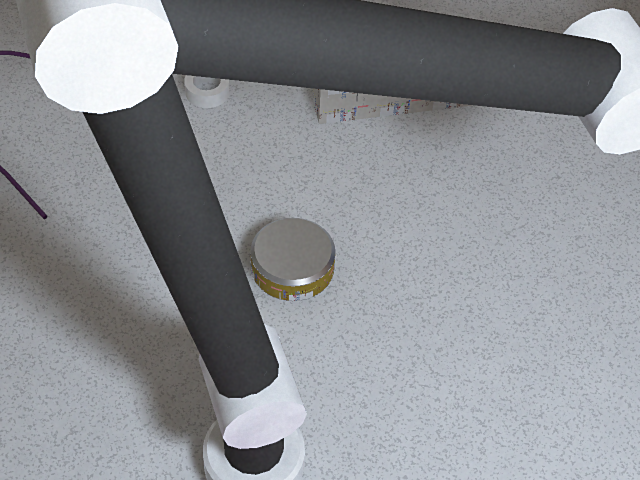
Input: What is the direct line distance between the can located at (292, 259) and the surface at (188, 301) in cm?
Output: about 37.2 cm
Input: What's the distance to the surface at (312, 286) from the camera position in cm?
Output: about 109.0 cm
Input: What's the camera's distance to the surface at (206, 92) in cm?
Output: about 125.3 cm
